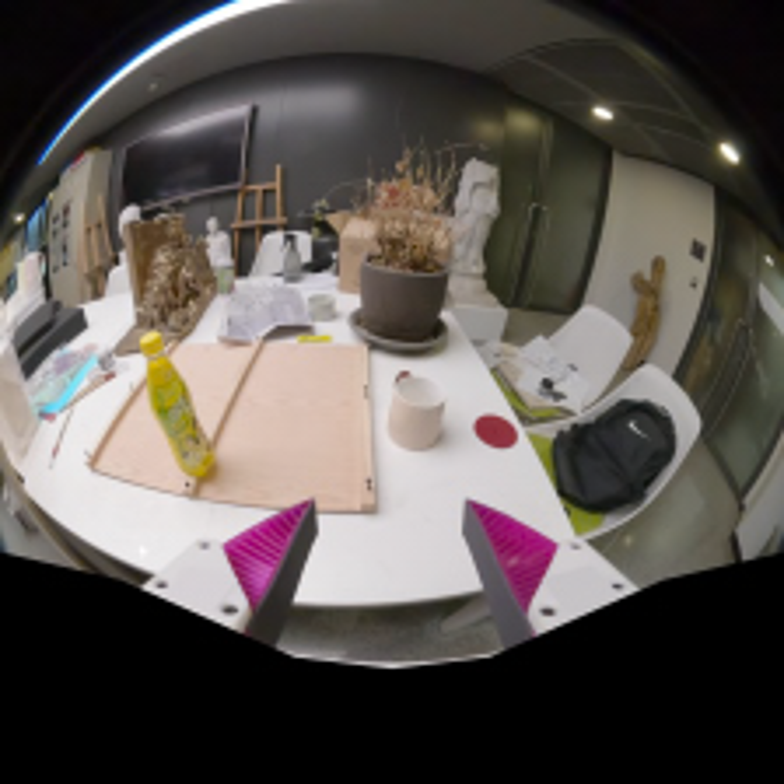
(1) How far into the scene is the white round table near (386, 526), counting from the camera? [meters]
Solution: 0.394 m.
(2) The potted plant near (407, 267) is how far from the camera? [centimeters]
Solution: Approximately 70.2 cm.
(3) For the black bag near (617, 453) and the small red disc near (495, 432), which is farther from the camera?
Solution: It would be the black bag.
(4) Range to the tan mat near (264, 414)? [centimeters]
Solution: The camera is 53.6 cm from the tan mat near (264, 414).
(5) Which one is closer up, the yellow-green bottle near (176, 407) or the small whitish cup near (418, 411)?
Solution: The yellow-green bottle, I think.
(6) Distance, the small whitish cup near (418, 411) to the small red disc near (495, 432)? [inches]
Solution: I get 7.7 in.
